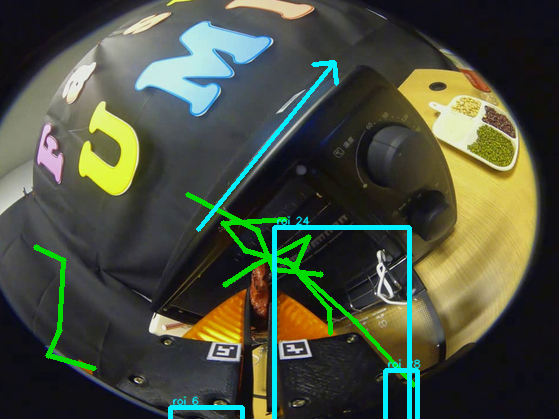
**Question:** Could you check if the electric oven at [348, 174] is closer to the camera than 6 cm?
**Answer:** nope

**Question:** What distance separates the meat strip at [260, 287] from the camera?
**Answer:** around 11.5 cm

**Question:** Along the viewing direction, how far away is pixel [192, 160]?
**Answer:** around 44.6 cm

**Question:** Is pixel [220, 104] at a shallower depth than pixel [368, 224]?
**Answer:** nope

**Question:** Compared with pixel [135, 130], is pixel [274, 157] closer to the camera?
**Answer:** yep

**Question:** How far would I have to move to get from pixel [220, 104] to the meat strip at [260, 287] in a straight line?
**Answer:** around 47.2 cm

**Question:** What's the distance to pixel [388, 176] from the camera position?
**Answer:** around 7.6 cm

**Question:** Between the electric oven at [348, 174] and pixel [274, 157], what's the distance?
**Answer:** around 3.8 cm

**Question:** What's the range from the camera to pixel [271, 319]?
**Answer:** around 8.8 cm

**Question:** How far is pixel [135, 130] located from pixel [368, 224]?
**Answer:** around 58.5 cm

